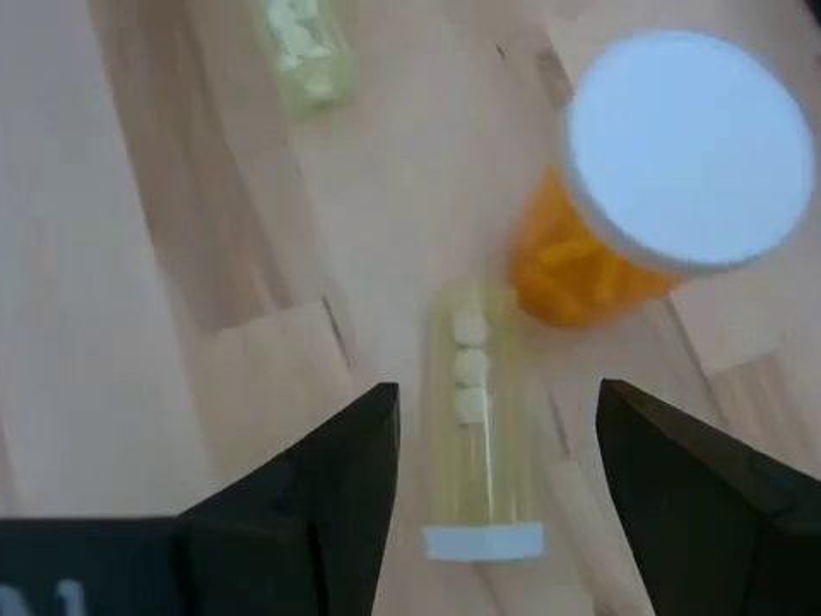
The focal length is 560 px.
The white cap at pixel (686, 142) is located 5.8cm from the end effector's fingertips.
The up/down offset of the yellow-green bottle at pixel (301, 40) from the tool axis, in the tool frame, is 7.4cm up.
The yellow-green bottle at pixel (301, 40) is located 12.6cm from the end effector's fingertips.
